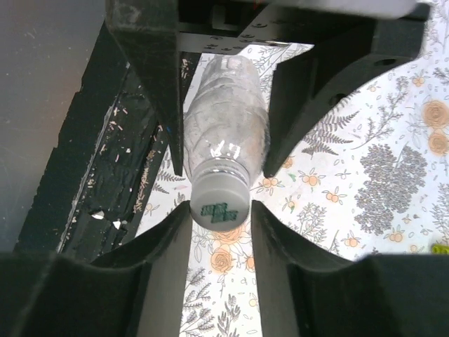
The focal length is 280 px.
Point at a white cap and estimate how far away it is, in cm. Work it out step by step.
Pixel: (220, 194)
Edge pixels: (190, 198), (249, 204)
Span in the image = sqrt((249 - 190)**2 + (204 - 198)**2) = 59 px
True span ~ 2.8 cm
Depth = focal length * true span / span in the image = 280 * 2.8 / 59 = 13.3 cm
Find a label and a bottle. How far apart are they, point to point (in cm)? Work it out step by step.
Label: at (219, 210), depth ~ 13.5 cm
Bottle: at (226, 140), depth ~ 15.7 cm
Difference across the image ~ 3.7 cm
Depth difference = 15.7 - 13.5 = 2.2 cm
Distance = sqrt(difference across the image**2 + depth difference**2) = sqrt(3.7**2 + 2.2**2) = 4.3 cm
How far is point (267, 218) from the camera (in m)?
0.11
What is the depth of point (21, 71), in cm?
37.6
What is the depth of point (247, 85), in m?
0.20
